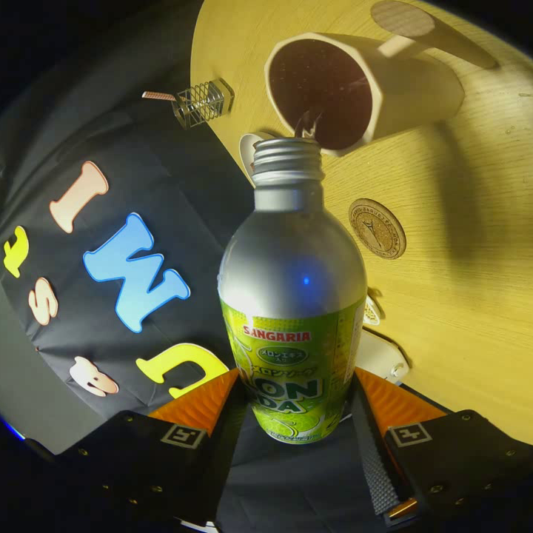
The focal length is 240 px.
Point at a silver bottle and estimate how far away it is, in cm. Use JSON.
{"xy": [292, 281], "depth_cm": 8.0}
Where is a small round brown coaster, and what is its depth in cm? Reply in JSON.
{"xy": [377, 228], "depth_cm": 31.7}
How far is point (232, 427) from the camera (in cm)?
9.2
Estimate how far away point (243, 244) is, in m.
0.087
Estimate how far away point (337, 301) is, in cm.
8.5
